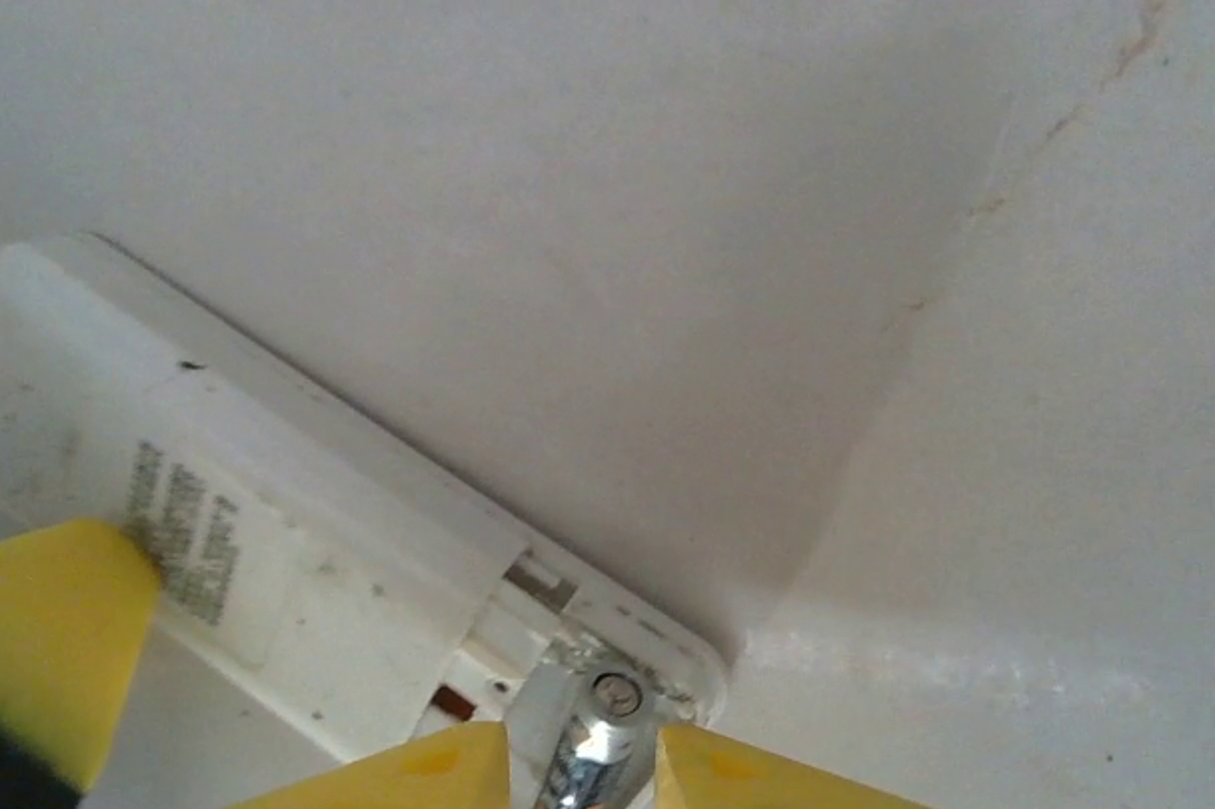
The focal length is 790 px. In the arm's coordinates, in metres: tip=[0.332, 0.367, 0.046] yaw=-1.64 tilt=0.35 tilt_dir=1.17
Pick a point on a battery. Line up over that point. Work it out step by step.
Battery: pixel (586, 786)
Going straight down, the gripper lands at: (614, 697)
Error right in the picture ≈ -0.003 m
Error up in the picture ≈ -0.015 m
Picture right, in the arm's axes = (cos(yaw), sin(yaw)) = (cos(-1.64), sin(-1.64)) = (-0.069, -0.998)
Picture up, in the arm's axes = (-sin(yaw), cos(yaw)) = (0.998, -0.069)
Move = error right × picture right + error up × picture up = -0.003 × (-0.069, -0.998) + (-0.015) × (0.998, -0.069) = (-0.015, 0.004) m
Goal = tip + move = (0.332, 0.367) + (-0.015, 0.004) = (0.317, 0.371) m
Distance to move = √((-0.015)² + 0.004²) = 0.016 m
Lined up before moving (within 0.02 m)? 0.016 < 0.02, so yes
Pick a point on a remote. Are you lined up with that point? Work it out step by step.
Remote: pixel (318, 562)
Going straight down, the gripper lands at: (614, 697)
Error right in the picture ≈ -0.043 m
Error up in the picture ≈ 0.014 m
Picture right, in the arm's axes = (cos(yaw), sin(yaw)) = (cos(-1.64), sin(-1.64)) = (-0.069, -0.998)
Picture up, in the arm's axes = (-sin(yaw), cos(yaw)) = (0.998, -0.069)
Move = error right × picture right + error up × picture up = -0.043 × (-0.069, -0.998) + 0.014 × (0.998, -0.069) = (0.017, 0.042) m
Goal = tip + move = (0.332, 0.367) + (0.017, 0.042) = (0.349, 0.409) m
Distance to move = √(0.017² + 0.042²) = 0.045 m
Lined up (within 0.02 m)? 0.045 ≥ 0.02, so no
